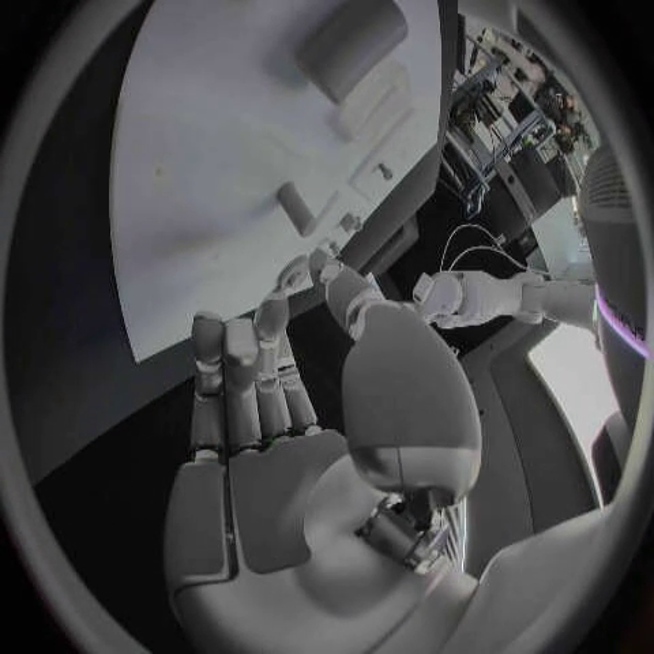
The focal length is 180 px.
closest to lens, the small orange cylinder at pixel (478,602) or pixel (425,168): Not in the image.
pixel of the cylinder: (294,207)
